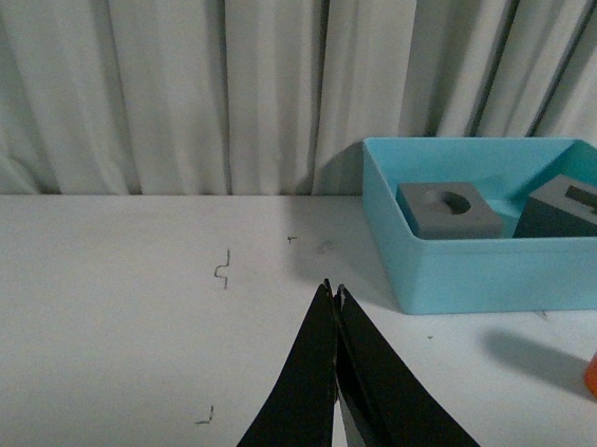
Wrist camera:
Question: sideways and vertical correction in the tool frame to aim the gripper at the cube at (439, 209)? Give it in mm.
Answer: Right: 167 millimeters / down: 180 millimeters

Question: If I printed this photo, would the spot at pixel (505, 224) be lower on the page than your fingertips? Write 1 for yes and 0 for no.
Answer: 0

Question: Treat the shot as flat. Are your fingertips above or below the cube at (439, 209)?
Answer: Below

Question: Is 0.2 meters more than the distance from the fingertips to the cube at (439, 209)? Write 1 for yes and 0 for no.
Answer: 0

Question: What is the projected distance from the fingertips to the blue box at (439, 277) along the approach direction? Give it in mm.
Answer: 237 millimeters

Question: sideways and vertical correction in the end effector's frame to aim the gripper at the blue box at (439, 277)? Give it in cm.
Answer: Right: 14 centimeters / down: 20 centimeters

